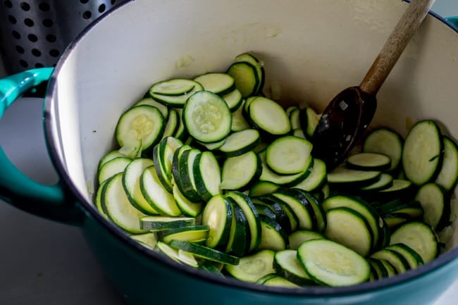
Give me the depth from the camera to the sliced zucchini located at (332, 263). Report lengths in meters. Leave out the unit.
0.524

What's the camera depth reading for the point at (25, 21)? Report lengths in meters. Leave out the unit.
0.644

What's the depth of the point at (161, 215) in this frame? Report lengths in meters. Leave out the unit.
0.575

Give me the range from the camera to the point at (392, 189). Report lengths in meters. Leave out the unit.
0.624

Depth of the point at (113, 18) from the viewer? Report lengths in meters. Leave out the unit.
0.583

